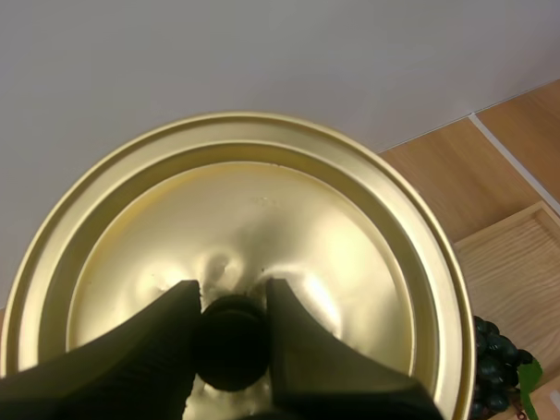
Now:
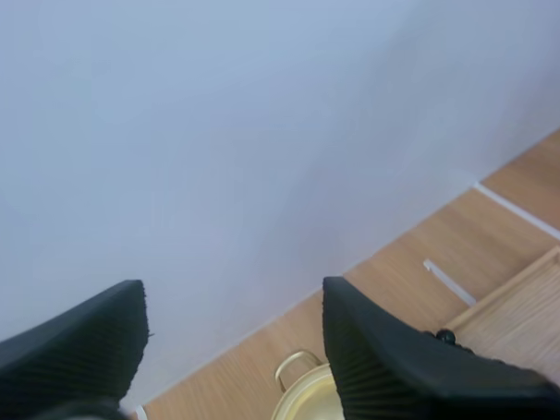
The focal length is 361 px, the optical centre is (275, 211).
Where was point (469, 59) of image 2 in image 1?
out of view
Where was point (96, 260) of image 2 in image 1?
out of view
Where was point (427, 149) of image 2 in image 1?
[458, 50]
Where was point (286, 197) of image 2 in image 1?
[283, 56]
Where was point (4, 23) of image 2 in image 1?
out of view
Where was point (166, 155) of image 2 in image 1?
out of view
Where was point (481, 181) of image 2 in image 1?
[478, 113]
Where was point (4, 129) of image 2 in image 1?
out of view
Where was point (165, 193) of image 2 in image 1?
out of view
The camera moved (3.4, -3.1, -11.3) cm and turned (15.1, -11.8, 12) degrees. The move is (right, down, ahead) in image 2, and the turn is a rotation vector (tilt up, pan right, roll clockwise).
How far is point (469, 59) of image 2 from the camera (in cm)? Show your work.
Match in image 1: out of view, so can't triangulate
Depth ≈ 40.8 cm
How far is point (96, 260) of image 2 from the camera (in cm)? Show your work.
Match in image 1: out of view, so can't triangulate
Depth ≈ 31.8 cm
